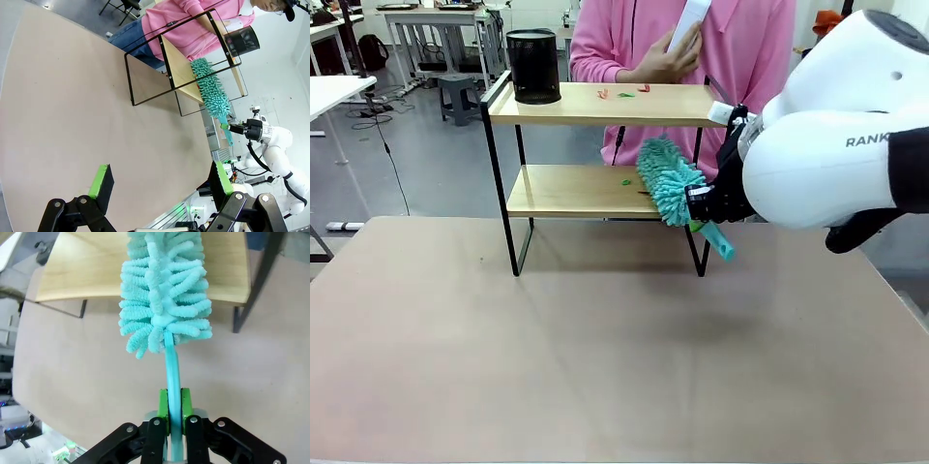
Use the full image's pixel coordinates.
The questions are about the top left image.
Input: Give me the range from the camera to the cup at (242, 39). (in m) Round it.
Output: 0.44
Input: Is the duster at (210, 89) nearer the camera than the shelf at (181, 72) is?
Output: no
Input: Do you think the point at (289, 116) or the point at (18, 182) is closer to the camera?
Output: point at (18, 182)
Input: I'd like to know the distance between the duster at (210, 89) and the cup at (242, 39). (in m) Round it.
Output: 0.27
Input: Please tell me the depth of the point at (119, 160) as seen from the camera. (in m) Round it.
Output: 0.43
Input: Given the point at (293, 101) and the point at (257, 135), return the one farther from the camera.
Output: point at (293, 101)
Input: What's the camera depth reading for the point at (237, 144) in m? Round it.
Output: 3.84
